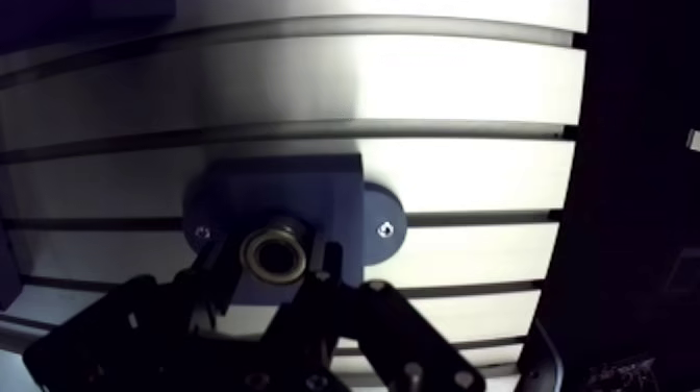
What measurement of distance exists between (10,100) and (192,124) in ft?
0.438

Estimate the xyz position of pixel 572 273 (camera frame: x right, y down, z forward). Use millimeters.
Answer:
(906, 267, 1398)

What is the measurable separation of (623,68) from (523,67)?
4.160 ft

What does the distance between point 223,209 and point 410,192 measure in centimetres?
9.4

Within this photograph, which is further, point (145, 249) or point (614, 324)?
point (614, 324)

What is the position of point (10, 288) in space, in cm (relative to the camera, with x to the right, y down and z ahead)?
(-25.6, 6.2, 22.1)

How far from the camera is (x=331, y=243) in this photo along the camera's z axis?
0.565 feet

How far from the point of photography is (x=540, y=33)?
172mm

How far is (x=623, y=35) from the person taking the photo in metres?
0.988

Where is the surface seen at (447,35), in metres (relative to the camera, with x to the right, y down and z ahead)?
(0.047, -0.080, 0.171)

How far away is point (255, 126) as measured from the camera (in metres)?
0.194

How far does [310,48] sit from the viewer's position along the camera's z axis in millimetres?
172

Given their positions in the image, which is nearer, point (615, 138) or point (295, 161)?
point (295, 161)

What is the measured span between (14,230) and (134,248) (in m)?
0.114

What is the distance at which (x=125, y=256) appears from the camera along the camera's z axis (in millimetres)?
224

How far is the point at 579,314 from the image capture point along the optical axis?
58.98 inches

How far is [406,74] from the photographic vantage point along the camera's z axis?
6.97 inches

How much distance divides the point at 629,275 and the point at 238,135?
1819 mm

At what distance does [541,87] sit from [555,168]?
0.153 feet

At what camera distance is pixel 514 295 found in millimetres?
235

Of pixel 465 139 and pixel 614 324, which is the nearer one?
pixel 465 139

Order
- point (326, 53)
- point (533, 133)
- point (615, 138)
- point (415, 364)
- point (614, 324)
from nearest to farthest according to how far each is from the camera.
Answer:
point (415, 364) < point (326, 53) < point (533, 133) < point (615, 138) < point (614, 324)

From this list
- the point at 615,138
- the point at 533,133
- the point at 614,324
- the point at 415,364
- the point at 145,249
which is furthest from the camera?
the point at 614,324
